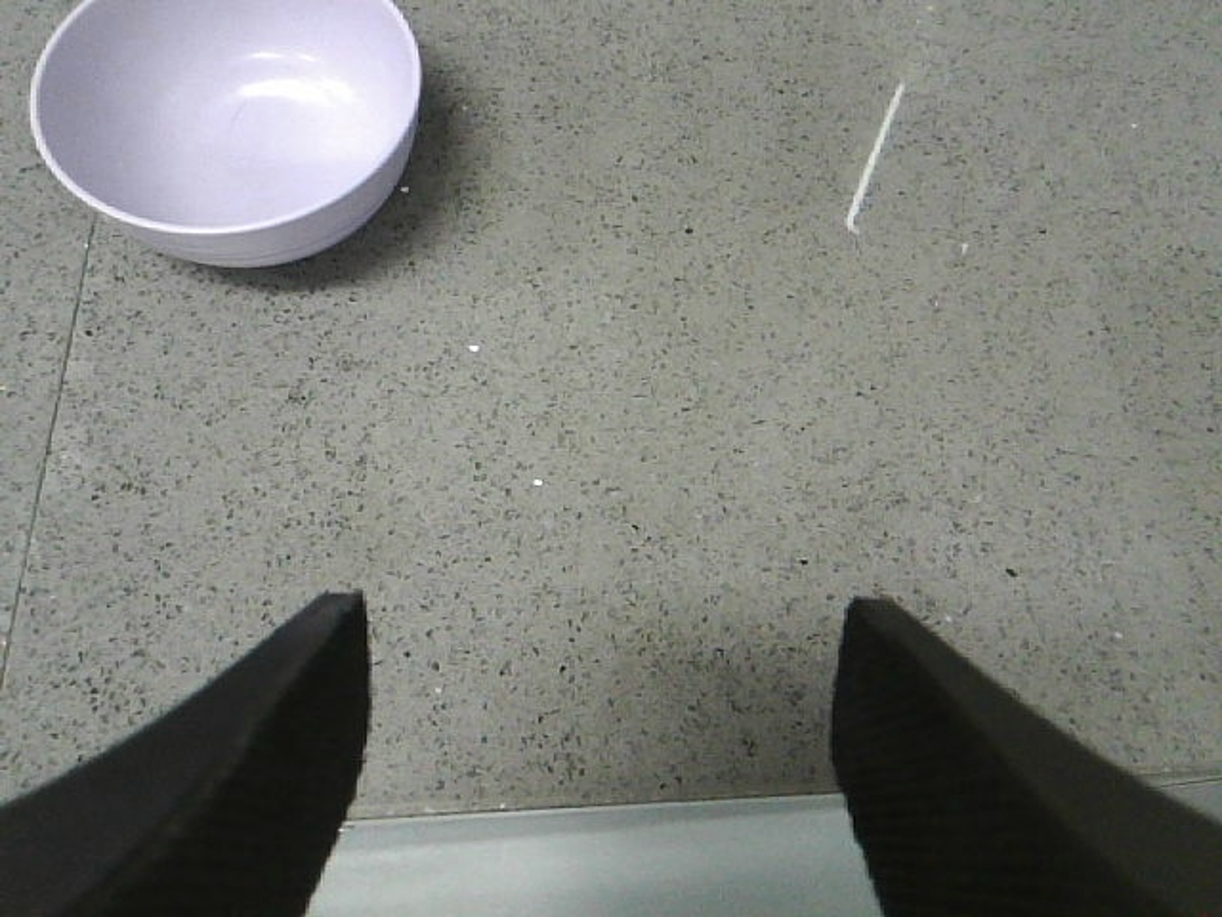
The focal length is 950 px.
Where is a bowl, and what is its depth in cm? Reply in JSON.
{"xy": [239, 132], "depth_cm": 38.4}
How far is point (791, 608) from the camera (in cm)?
32.7
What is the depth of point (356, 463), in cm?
34.0
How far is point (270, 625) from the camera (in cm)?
31.5
